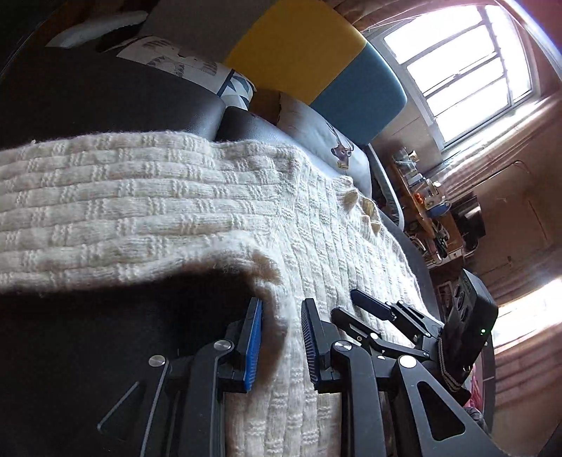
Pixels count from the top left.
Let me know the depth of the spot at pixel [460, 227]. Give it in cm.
191.7 cm.

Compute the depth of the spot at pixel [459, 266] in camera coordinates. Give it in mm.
2083 mm.

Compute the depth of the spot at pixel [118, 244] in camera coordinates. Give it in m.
0.102 m.

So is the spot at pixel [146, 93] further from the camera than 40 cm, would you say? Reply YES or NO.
NO.

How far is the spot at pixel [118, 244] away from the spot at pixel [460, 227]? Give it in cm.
288.2 cm.

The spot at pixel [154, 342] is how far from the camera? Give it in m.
0.105 m.

